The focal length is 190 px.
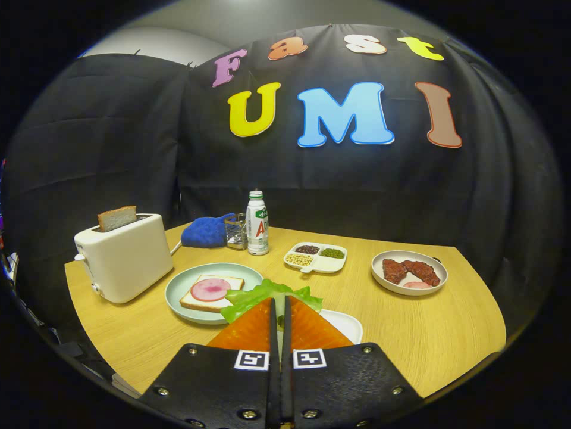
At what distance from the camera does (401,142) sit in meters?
0.537

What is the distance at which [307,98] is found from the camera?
653mm

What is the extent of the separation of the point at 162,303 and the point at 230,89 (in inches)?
44.26

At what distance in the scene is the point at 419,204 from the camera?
0.565m

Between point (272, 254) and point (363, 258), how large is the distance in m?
0.272

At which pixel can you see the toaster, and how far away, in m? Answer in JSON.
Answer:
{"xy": [125, 256], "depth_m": 0.278}

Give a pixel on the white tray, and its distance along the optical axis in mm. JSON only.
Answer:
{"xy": [346, 325], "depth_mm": 244}

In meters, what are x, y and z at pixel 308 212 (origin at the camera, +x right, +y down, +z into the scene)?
(0.092, -0.010, 0.759)

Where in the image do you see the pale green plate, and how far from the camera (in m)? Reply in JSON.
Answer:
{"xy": [181, 283], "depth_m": 0.352}

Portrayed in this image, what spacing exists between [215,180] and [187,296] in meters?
0.773

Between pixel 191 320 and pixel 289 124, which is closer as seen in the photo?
pixel 191 320

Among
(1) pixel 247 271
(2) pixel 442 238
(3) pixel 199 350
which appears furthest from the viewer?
(2) pixel 442 238

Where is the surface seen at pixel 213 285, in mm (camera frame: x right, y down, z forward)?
(-143, 159, 344)

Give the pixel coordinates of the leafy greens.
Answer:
(266, 294)

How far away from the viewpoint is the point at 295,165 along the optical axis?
2.442ft

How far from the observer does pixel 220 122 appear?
2.889 ft

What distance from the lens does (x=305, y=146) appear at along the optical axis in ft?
2.317

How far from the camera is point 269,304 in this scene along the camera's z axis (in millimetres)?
131

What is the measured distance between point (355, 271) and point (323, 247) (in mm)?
162

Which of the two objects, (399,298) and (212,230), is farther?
(212,230)

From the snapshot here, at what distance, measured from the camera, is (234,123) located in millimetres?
847
